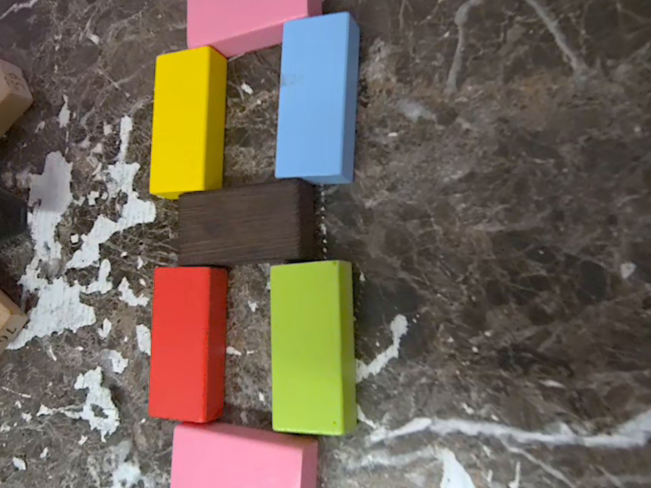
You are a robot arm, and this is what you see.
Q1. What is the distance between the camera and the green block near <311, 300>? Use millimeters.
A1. 194mm

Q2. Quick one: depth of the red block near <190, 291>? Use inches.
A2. 8.5in

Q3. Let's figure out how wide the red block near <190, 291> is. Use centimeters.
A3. 3.3cm

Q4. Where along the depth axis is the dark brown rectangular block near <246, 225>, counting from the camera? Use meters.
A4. 0.208m

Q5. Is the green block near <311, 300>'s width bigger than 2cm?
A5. yes

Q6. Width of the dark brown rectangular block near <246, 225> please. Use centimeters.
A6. 3.0cm

